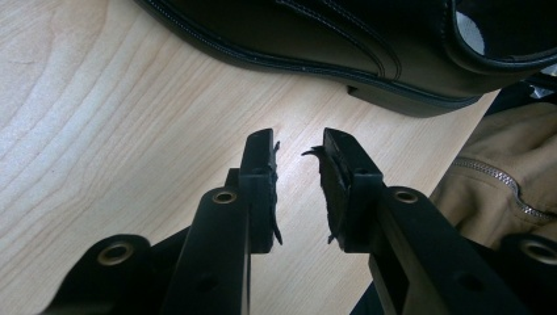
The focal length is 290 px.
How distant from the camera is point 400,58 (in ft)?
0.467

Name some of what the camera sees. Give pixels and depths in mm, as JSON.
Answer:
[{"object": "tan jacket", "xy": [505, 171], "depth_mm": 247}]

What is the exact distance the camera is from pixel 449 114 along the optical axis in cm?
22.9

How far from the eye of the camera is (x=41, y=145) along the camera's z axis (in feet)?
0.494

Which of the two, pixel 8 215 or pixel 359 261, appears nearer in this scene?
pixel 8 215

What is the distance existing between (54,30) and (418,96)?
21.3cm

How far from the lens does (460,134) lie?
0.758 feet

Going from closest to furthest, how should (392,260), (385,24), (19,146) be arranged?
(392,260), (385,24), (19,146)

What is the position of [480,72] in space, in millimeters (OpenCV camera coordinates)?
(97, -41, 136)

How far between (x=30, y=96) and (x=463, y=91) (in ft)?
0.774

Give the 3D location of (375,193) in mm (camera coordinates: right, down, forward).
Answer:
(27, 10, 79)

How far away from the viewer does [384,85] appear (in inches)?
6.95

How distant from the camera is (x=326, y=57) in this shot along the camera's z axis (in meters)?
0.158

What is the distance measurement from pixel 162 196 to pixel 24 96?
87mm

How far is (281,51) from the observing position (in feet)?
0.528

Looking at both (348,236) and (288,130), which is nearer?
(348,236)

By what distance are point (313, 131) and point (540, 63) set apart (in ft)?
0.392

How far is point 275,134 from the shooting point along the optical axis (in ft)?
0.614
